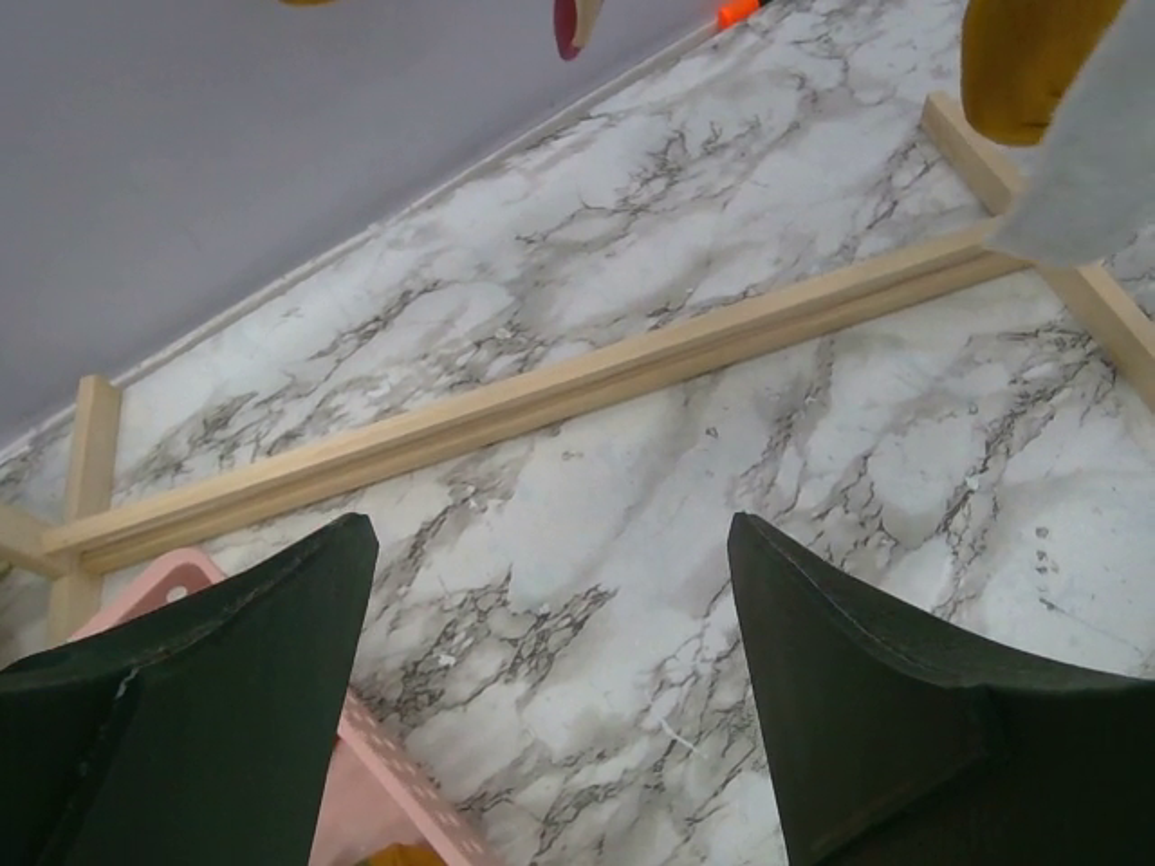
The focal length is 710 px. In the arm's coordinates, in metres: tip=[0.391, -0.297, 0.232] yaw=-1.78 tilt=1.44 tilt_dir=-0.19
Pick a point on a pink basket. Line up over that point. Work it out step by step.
Pink basket: pixel (370, 812)
Going straight down, the gripper lands at: (643, 726)
Gap right in the image ~ -0.128 m
Gap up in the image ~ -0.034 m
Image right, in the arm's axes = (cos(yaw), sin(yaw)) = (cos(-1.78), sin(-1.78)) = (-0.208, -0.978)
Image up, in the arm's axes = (-sin(yaw), cos(yaw)) = (0.978, -0.208)
Move = gap right * image right + gap up * image up = -0.128 * (-0.208, -0.978) + (-0.034) * (0.978, -0.208) = (-0.007, 0.132) m
Target = tip + move = (0.391, -0.297) + (-0.007, 0.132) = (0.384, -0.165) m
Distance to move = sqrt((-0.007)**2 + 0.132**2) = 0.132 m
Already lined up (within 0.02 m)? 0.132 >= 0.02, so no
